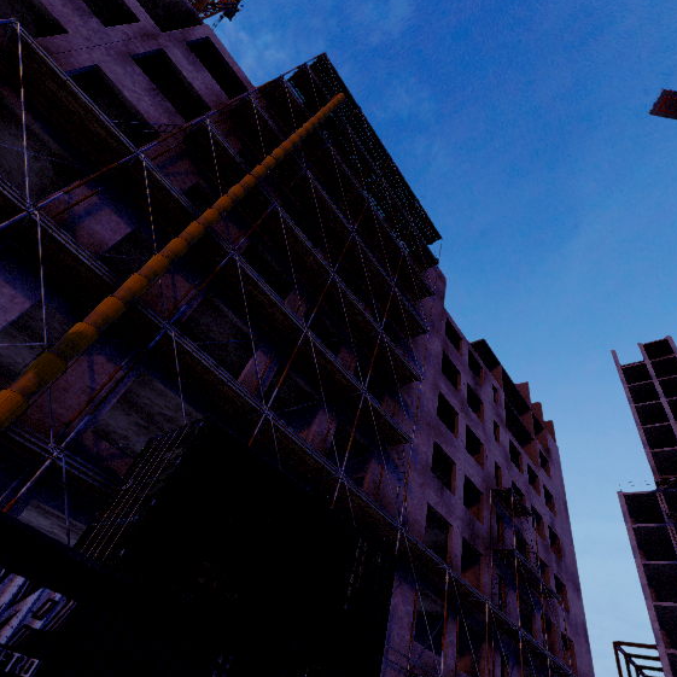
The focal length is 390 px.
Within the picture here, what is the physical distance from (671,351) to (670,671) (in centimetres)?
4760

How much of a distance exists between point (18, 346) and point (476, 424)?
27.9 meters

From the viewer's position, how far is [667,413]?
2173 inches

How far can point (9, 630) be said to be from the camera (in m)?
4.41

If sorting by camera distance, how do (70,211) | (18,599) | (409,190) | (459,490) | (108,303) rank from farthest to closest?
1. (409,190)
2. (459,490)
3. (70,211)
4. (108,303)
5. (18,599)

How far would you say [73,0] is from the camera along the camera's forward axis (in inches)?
546

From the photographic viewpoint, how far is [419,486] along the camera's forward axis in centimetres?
2110

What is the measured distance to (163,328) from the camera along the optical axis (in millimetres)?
10745

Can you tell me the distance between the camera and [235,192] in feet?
44.8

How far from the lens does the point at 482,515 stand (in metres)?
26.0

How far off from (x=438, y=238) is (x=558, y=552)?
30931mm

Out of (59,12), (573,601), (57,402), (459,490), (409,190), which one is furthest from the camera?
(573,601)

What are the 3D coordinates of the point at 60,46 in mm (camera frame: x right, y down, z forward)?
(-9291, -9806, 12955)

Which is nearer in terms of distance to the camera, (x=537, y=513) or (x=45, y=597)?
(x=45, y=597)

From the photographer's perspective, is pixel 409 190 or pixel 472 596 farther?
pixel 409 190

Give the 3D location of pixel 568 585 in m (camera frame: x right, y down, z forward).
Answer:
(20.55, 21.97, 34.37)

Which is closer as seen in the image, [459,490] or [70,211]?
[70,211]

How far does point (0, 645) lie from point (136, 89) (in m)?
17.1

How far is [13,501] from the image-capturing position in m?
7.38

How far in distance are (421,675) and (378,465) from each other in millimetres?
8037

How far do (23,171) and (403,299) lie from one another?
17.9m

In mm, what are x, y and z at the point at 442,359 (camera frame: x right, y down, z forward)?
(8381, 1625, 30899)

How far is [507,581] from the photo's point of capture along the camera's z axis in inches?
1007
